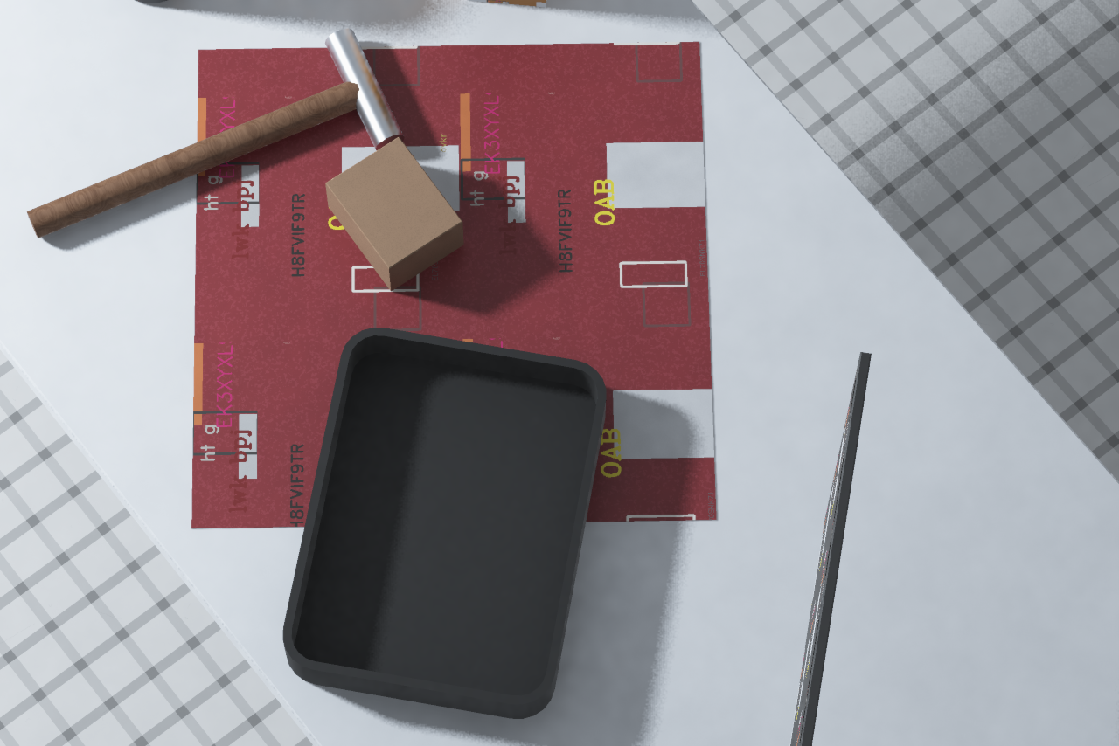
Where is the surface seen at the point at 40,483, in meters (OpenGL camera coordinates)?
(-0.520, -0.111, -3.944)

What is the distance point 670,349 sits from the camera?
3316 mm

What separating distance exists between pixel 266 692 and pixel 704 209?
795 mm

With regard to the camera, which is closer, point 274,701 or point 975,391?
point 975,391

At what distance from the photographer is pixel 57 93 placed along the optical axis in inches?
133.81

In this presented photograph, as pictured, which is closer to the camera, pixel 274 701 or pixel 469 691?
pixel 469 691

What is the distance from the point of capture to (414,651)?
3218 mm

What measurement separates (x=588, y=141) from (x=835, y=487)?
1.966 ft

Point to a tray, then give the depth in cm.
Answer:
(446, 523), 325.8 cm

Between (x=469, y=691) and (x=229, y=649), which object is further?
(x=229, y=649)

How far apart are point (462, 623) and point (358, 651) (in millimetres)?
88

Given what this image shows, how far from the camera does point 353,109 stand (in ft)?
11.098

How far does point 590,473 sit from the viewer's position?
10.601 feet

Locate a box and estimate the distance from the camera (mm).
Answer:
(394, 213), 3303 mm

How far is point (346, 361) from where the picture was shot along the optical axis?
3265mm

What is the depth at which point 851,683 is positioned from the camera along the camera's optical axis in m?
3.215

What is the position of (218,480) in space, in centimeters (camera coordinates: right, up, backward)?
(-28.3, -9.0, -327.3)

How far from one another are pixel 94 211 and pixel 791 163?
23.47 inches

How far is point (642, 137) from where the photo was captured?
3.386 metres
